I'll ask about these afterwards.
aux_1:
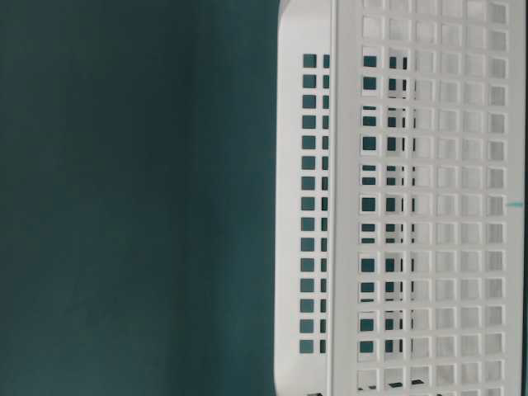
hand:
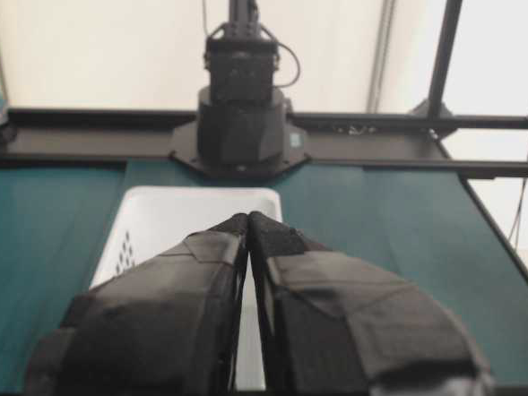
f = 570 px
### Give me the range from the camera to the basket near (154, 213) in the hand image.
Close to 527 mm.

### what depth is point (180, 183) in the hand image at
The depth is 744 mm.

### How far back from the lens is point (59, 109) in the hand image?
Point (59, 109) in the hand image sits about 929 mm away.

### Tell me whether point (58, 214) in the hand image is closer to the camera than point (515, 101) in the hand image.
yes

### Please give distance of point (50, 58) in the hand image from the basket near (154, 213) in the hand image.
About 985 mm apart.

